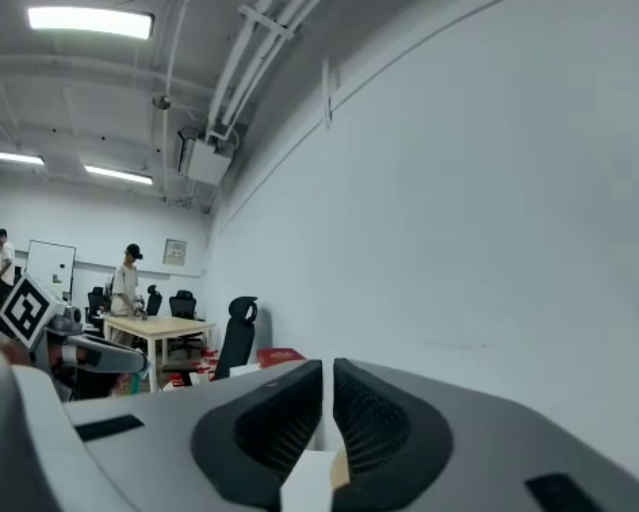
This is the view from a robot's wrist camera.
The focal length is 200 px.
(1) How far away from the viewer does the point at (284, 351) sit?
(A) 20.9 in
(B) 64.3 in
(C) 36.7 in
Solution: C
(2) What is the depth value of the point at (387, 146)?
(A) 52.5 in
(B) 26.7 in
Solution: B
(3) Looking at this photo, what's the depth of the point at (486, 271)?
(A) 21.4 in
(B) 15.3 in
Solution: B
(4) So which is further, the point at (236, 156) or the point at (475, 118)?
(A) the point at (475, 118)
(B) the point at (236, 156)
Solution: B
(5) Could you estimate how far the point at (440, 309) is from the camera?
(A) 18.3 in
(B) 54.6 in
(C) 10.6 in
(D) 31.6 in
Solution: A
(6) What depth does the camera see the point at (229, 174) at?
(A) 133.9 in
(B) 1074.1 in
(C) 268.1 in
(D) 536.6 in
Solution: A
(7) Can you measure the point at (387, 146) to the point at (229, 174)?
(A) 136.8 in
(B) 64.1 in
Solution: A
